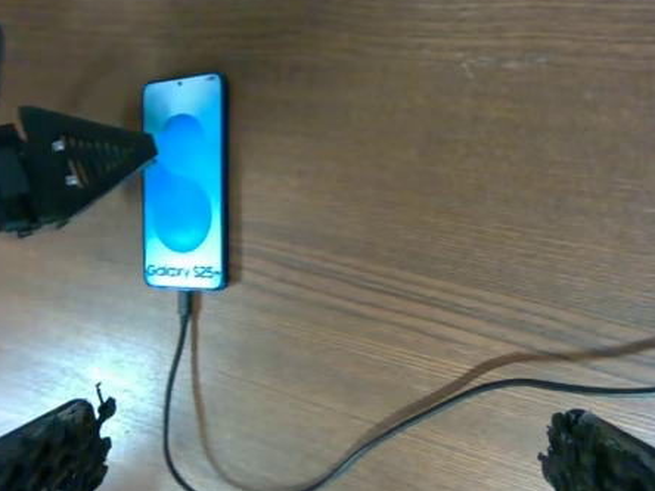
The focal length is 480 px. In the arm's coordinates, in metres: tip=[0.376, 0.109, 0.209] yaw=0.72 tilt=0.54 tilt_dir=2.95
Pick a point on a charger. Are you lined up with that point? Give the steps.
Charger: at (357, 454)
Where the gripper would land: (452, 307)
Offset right in the image ≈ -0.061 m
Offset up in the image ≈ -0.102 m
Image right, in the arm's axes = (cos(yaw), sin(yaw)) = (cos(0.72), sin(0.72)) = (0.752, 0.659)
Image up, in the arm's axes = (-sin(yaw), cos(yaw)) = (-0.659, 0.752)
Move = offset right × image right + offset up × image up = -0.061 × (0.752, 0.659) + (-0.102) × (-0.659, 0.752) = (0.021, -0.117) m
Goal = tip + move = (0.376, 0.109) + (0.021, -0.117) = (0.397, -0.008) m
Distance to move = √(0.021² + (-0.117)²) = 0.119 m
Lined up (within 0.02 m)? 0.119 ≥ 0.02, so no
